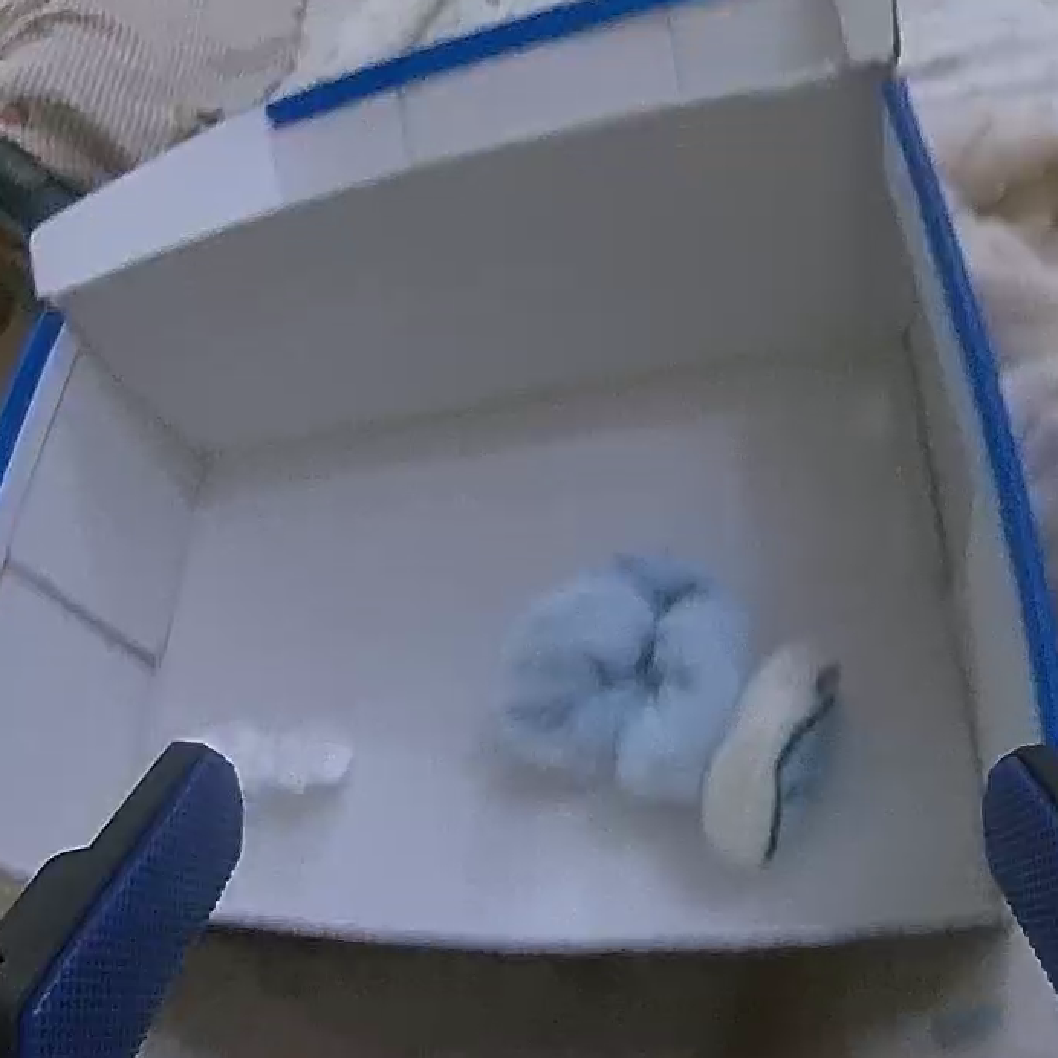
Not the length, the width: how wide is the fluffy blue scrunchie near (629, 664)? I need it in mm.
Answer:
71 mm.
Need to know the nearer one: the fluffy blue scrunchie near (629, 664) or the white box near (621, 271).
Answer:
The fluffy blue scrunchie.
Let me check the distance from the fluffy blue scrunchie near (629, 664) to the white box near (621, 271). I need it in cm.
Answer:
13.8 cm.
